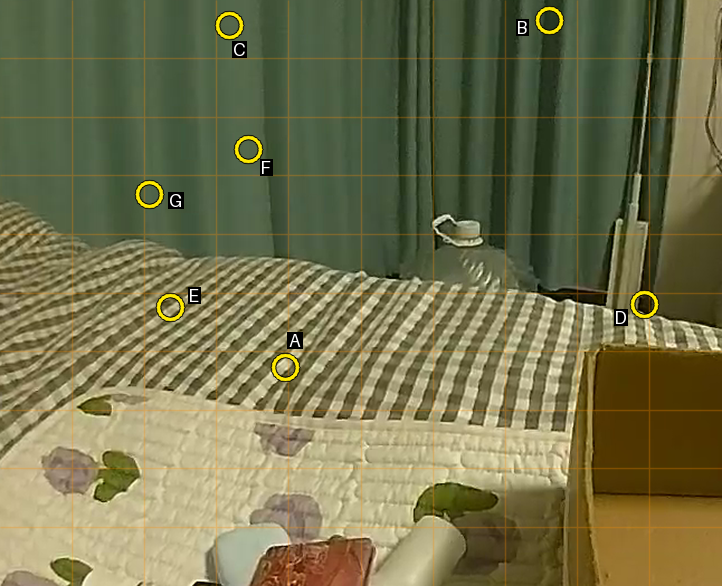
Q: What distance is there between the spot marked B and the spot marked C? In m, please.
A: Approximately 1.06 m.
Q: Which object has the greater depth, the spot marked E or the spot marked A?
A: The spot marked E.
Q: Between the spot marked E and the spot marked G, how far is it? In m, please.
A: Approximately 0.81 m.
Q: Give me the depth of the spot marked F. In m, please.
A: Approximately 1.58 m.
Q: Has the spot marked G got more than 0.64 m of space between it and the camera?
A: Yes.
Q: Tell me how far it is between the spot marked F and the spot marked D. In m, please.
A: Approximately 1.35 m.
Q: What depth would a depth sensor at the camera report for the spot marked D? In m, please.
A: Approximately 2.11 m.
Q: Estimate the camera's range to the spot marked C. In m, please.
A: Approximately 1.44 m.
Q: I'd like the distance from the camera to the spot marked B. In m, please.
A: Approximately 2.00 m.
